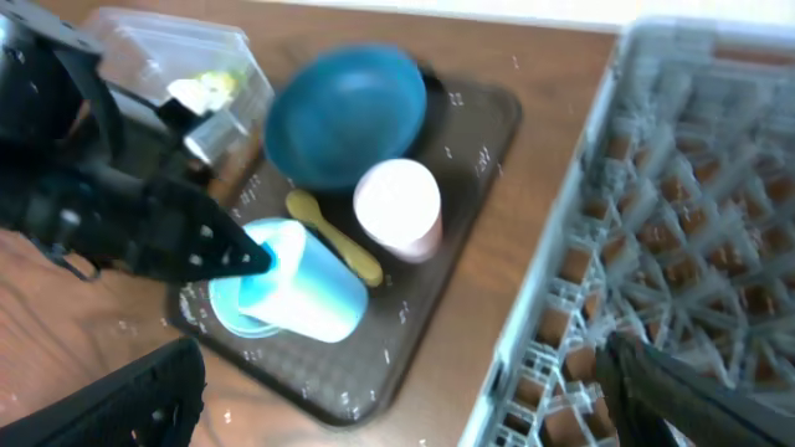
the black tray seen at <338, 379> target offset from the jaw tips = Left: 2.2 inches, down: 9.1 inches, forward: 8.6 inches
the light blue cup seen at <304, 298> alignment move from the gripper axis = Left: 2.7 inches, down: 4.3 inches
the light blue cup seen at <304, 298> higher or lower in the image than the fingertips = Higher
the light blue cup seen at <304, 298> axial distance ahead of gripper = 7.2 inches
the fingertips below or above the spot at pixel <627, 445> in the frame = Above
